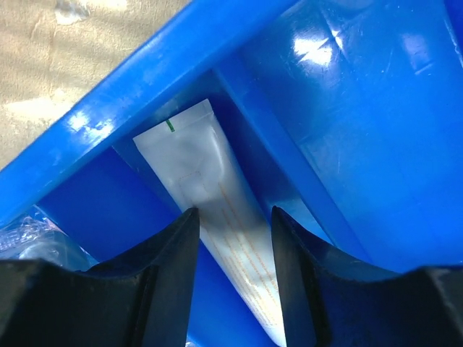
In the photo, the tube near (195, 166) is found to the left of the gripper.
